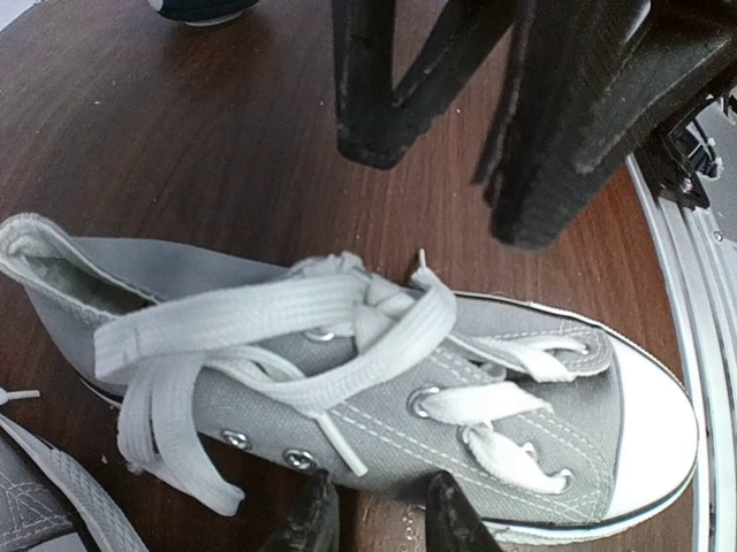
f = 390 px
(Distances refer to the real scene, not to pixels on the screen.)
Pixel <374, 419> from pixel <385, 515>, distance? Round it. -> 6 cm
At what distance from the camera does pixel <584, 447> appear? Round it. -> 9 cm
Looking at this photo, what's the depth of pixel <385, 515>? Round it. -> 12 cm
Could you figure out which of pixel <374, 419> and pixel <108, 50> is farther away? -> Pixel <108, 50>
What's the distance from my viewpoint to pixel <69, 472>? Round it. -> 9 cm
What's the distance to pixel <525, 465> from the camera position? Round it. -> 9 cm
